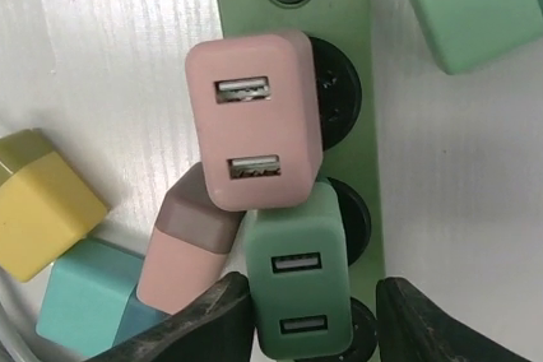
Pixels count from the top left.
After a horizontal flip of the picture, would the green strip sit further to the right or left than the pink plug at pixel column 254, row 121?
Answer:
left
From the camera, which is not to the right of the other, the pink plug at pixel column 254, row 121 or the green strip?
Answer:
the pink plug
Turn the image a quarter turn anticlockwise: which of the pink plug at pixel column 254, row 121 or the green strip is then nearer the left-hand edge?
Answer:
the green strip
